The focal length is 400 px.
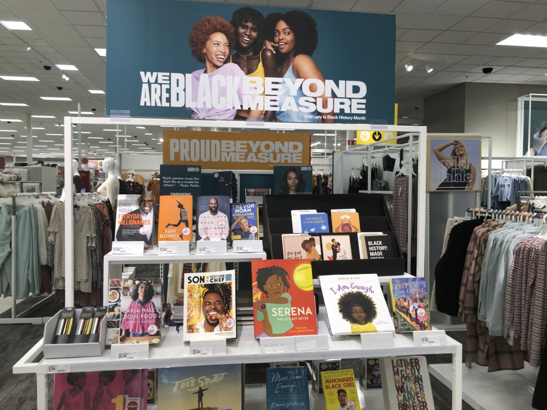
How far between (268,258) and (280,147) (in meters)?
1.46

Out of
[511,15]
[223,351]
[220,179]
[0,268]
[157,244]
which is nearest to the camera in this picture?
[223,351]

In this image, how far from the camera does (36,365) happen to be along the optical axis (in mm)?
1525

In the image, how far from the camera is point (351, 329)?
178 centimetres

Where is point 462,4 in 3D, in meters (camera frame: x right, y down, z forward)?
(2.49, -2.64, 5.32)

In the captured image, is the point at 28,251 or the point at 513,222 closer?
the point at 513,222

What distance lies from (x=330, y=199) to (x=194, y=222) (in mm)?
917

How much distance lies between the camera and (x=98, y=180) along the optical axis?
486 inches

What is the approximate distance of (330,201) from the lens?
2.27 metres

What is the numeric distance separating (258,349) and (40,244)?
3625mm

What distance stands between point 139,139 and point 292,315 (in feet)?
63.4

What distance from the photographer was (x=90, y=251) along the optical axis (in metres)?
4.16

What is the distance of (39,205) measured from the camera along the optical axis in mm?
4422

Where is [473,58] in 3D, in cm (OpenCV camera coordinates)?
(370, -272, 749)

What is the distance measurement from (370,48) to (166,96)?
1.15 m

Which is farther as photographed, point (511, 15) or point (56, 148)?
point (56, 148)

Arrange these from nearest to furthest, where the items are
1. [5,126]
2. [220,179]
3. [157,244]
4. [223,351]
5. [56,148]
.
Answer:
[223,351] → [157,244] → [220,179] → [5,126] → [56,148]

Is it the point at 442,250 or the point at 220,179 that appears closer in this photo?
the point at 220,179

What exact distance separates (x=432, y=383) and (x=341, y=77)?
2.56m

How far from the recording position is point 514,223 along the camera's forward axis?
2.78 metres

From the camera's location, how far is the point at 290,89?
7.16ft

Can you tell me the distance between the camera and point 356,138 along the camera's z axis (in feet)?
26.5

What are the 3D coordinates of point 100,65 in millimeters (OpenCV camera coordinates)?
(-3579, -2873, 8344)
